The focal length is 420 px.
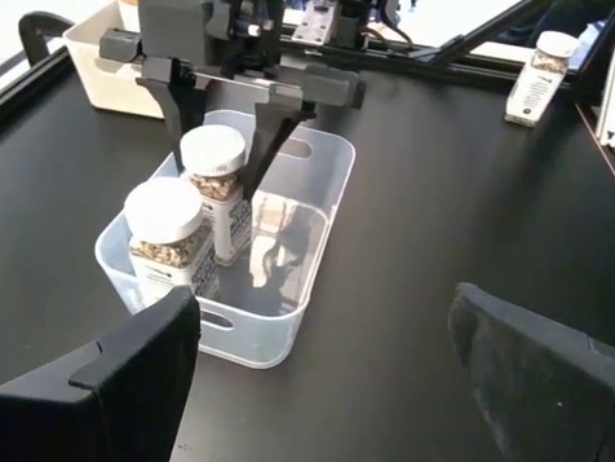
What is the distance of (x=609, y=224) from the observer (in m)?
0.474

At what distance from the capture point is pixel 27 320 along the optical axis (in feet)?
1.021

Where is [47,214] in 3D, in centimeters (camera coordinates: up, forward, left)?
(1.6, 38.8, 25.2)

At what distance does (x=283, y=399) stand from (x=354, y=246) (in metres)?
0.165

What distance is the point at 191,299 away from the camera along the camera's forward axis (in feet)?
0.310

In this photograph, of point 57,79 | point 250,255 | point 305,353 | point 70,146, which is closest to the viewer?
point 305,353

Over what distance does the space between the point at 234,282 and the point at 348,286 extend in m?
0.100

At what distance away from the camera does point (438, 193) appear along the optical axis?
18.88 inches

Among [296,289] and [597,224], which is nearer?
[296,289]

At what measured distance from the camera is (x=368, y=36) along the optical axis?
688 mm

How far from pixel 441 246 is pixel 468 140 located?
0.707 ft

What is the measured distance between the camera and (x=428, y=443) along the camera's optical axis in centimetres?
28.6

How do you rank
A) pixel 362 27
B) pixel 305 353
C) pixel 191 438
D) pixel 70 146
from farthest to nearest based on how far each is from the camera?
1. pixel 362 27
2. pixel 70 146
3. pixel 305 353
4. pixel 191 438

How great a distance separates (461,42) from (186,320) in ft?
2.220

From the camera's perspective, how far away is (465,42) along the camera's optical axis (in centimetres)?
63.5

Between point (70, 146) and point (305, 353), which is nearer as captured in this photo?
point (305, 353)

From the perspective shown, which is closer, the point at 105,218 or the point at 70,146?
the point at 105,218

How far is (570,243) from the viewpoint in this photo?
17.50 inches

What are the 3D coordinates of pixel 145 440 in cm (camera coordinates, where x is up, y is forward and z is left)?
(-3.7, 7.2, 2.9)

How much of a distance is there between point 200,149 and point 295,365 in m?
0.173

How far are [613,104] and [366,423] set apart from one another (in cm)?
56.4

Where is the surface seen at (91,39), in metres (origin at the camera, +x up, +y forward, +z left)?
(0.232, 0.492, 0.263)

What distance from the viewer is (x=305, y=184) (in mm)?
415
